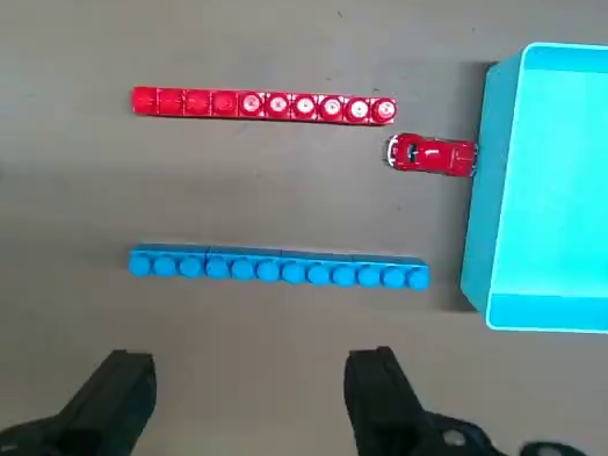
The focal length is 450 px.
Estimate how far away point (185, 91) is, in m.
0.52
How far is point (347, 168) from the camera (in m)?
0.58
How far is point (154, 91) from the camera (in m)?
0.52
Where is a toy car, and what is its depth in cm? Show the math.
Position in the image: (433, 154)
Endpoints: (386, 150), (474, 159)
Size in the image = √((474 − 386)² + (159 − 150)²) = 88 px
True size ≈ 10.9 cm
Distance = focal length × true size ÷ size in the image = 450 × 10.9 ÷ 88 = 55.7 cm
